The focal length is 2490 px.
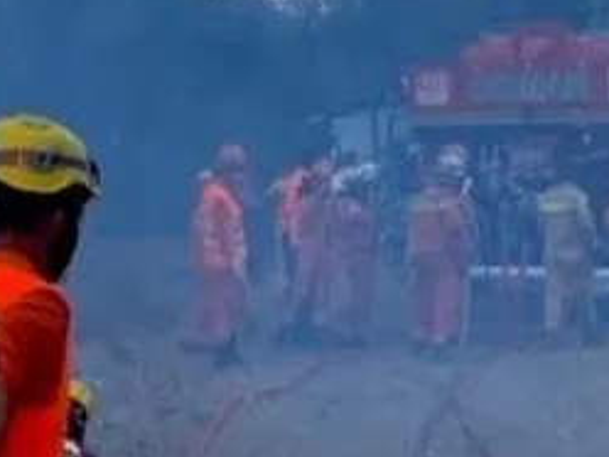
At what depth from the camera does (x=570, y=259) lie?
20.4 metres

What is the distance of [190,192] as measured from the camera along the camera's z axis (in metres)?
29.5

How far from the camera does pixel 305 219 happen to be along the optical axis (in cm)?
2085

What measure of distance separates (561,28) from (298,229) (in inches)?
155

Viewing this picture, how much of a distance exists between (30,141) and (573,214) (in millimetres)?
16398

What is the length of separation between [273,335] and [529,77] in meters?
3.40

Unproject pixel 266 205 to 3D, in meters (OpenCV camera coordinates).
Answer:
(-0.41, -0.25, 26.77)

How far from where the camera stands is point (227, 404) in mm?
16346

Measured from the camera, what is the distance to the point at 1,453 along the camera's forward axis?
3.96 m

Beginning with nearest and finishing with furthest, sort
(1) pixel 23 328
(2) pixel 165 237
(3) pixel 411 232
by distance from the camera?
(1) pixel 23 328 < (3) pixel 411 232 < (2) pixel 165 237

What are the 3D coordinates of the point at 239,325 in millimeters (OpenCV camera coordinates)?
(-536, 799, 20547)

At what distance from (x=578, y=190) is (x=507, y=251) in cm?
132

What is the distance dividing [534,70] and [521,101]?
32 centimetres

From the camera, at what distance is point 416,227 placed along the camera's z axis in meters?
20.3

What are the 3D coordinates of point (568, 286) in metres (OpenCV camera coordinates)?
(2.18, 0.48, 20.51)

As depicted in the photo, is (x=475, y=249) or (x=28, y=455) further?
(x=475, y=249)

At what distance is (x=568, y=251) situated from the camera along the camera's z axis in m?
20.4

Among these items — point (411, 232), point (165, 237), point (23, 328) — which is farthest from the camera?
point (165, 237)

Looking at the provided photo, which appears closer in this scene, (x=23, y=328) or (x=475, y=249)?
(x=23, y=328)

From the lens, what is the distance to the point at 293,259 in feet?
70.6

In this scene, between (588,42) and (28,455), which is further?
(588,42)

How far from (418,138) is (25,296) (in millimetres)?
19339

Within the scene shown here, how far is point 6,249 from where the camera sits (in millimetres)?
4150
